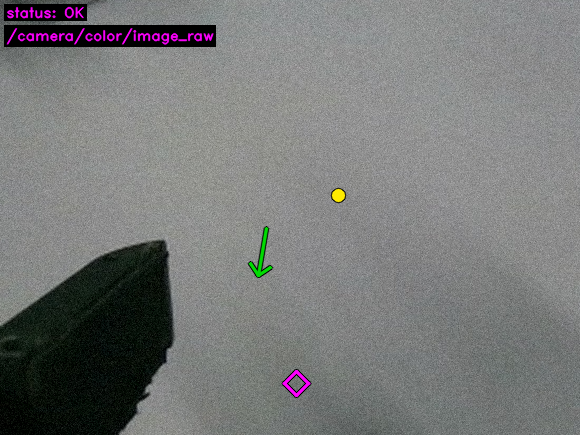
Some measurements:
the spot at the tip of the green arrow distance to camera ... 18.3 cm
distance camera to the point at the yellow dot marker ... 20.1 cm
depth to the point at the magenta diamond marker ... 15.7 cm
